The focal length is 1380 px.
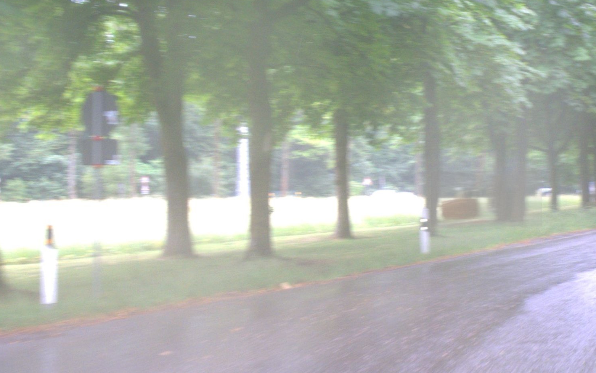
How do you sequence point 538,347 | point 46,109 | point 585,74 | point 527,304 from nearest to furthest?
point 538,347 < point 527,304 < point 46,109 < point 585,74

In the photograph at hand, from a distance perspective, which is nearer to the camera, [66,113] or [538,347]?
[538,347]

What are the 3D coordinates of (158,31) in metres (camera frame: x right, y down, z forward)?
(-3.31, -3.63, 32.66)

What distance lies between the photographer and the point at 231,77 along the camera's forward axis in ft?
110

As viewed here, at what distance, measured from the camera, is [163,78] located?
32.7m

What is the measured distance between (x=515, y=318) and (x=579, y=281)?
14.6 feet

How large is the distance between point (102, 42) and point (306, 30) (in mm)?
6601

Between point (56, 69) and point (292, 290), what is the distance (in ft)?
40.2

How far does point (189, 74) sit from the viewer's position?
32.7 meters

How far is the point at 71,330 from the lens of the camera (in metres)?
13.8

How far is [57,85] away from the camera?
3324cm

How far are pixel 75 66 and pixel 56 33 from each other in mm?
1386

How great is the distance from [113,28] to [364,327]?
2471cm

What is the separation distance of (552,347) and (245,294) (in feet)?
21.2

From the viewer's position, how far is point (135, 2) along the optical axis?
33.3m

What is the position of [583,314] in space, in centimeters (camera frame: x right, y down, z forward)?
(308, 137, 1475)

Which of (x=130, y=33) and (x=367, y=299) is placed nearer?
(x=367, y=299)

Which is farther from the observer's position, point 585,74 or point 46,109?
point 585,74

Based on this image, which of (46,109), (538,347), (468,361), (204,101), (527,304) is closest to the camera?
(468,361)

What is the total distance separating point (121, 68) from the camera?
35.5 m

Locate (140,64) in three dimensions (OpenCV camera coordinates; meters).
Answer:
(-4.15, -3.19, 36.48)

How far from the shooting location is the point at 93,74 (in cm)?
3659

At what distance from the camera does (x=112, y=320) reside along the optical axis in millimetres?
14560
